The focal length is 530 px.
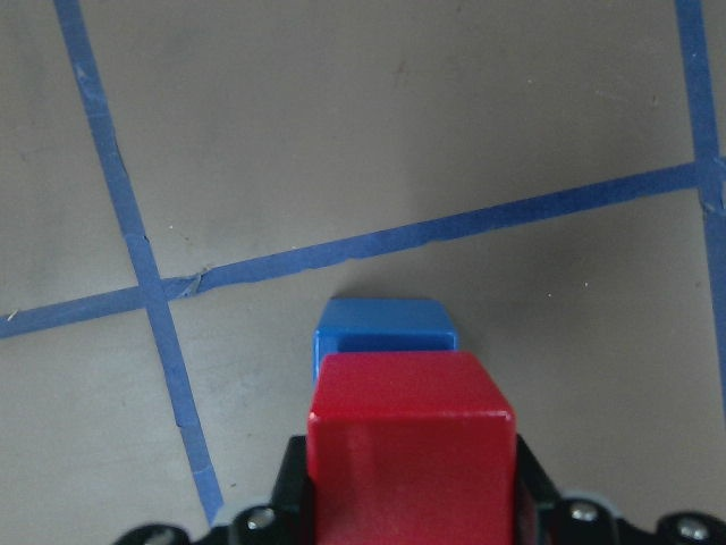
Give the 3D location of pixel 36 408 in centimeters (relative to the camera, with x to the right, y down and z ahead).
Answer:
(-14.9, 6.2, 23.8)

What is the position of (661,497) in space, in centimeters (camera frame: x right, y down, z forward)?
(13.4, 10.2, 23.7)

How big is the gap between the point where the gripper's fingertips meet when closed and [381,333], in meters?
0.042

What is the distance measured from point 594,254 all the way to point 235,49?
0.169 metres

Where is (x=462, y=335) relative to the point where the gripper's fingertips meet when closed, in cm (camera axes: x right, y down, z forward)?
(3.0, -3.1, 6.7)

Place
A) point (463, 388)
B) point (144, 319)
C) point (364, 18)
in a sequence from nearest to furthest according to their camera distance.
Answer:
1. point (463, 388)
2. point (364, 18)
3. point (144, 319)

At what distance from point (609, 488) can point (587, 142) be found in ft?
0.503

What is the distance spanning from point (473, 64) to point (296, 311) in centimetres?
12.4

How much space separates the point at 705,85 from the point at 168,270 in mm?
232

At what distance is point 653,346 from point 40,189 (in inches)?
10.60

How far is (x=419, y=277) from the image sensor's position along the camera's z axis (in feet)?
0.733

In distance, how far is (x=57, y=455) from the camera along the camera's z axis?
0.242 metres

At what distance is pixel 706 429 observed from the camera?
0.232m

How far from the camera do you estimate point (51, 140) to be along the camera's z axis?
0.218 metres

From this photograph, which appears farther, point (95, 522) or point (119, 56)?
point (95, 522)

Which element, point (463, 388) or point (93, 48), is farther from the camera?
point (93, 48)

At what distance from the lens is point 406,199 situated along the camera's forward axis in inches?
8.60

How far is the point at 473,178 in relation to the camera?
21.6cm

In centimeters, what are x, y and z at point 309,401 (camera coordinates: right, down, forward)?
(-2.5, 5.7, 23.4)

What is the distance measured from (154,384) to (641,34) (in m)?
0.249

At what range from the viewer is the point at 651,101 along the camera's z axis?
20.9 cm

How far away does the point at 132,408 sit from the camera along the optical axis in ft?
0.778

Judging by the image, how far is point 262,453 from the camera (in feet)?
0.784

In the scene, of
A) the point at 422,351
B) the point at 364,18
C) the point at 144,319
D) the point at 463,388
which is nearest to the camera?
the point at 463,388

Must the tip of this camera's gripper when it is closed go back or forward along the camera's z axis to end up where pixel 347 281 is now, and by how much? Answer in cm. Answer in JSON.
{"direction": "forward", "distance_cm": 6.5}

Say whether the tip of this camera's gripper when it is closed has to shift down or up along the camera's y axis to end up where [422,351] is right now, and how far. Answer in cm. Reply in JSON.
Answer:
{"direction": "up", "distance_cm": 3.2}
